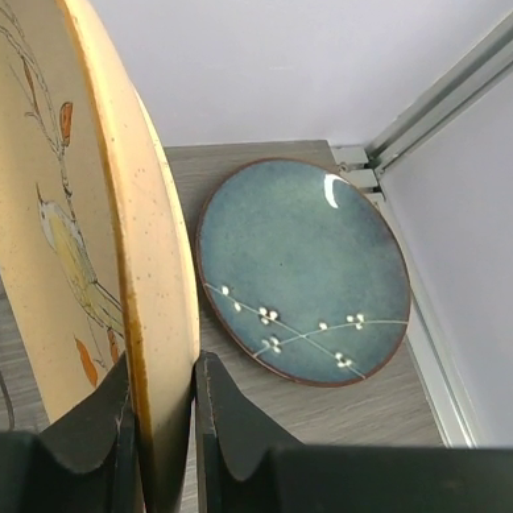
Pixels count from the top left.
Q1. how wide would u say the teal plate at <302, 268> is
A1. approximately 20.8 cm

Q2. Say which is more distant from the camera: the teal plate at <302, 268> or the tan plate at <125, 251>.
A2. the teal plate

